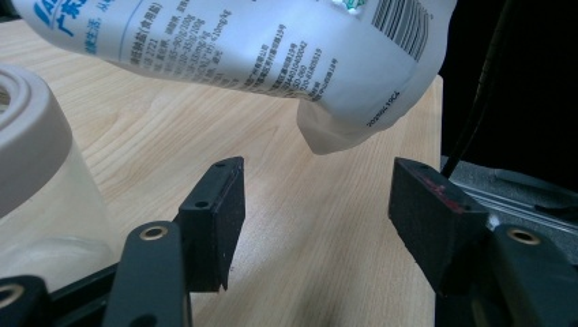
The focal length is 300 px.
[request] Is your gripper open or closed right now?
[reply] Open
[request] How far does the surface at <556, 226> lie from the point of view of this shot (inches)? Digits only.
[reply] 39.5
[request] Tell me how far into the scene the surface at <487, 277> sits, measured from the camera. Use inches. Digits only.
[reply] 2.6
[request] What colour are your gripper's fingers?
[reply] Black
[request] Which one is more distant from the lens: the surface at <352, 124> or the jar at <33, 169>?
[reply] surface at <352, 124>
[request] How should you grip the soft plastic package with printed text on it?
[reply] Gently, without squeezing or tearing it
